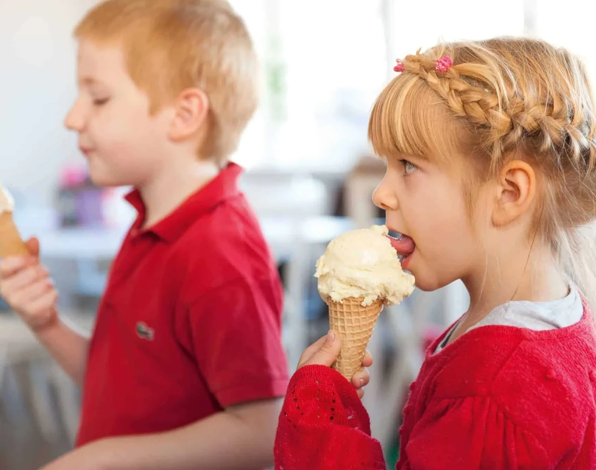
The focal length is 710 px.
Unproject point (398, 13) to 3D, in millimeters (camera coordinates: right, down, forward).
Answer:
(625, -1375, 4463)

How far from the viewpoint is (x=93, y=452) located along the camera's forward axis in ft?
3.00

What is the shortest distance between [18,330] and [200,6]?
6.31 feet

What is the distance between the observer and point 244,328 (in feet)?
3.07

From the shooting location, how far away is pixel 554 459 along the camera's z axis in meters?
0.66

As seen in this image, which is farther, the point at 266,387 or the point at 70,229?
the point at 70,229

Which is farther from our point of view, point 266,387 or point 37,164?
point 37,164

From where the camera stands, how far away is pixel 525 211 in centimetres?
77

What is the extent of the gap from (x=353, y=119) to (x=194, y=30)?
3637mm

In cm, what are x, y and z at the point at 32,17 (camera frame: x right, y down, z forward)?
(-169, -138, 451)

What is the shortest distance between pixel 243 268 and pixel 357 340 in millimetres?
233

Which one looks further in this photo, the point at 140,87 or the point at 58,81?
the point at 58,81

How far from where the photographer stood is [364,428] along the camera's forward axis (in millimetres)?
762

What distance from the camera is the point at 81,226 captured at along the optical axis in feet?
9.83

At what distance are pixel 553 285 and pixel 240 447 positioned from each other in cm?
44

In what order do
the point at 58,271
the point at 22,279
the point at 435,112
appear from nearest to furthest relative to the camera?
the point at 435,112
the point at 22,279
the point at 58,271

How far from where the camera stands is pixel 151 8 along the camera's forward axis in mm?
1105

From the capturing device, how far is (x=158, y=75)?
42.5 inches

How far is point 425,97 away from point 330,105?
404 centimetres

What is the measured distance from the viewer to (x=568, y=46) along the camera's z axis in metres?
0.82

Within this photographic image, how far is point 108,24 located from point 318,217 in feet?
7.72

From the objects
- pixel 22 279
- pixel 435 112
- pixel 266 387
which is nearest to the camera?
pixel 435 112

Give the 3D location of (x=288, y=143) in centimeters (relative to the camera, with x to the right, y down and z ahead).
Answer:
(-6, -62, 486)
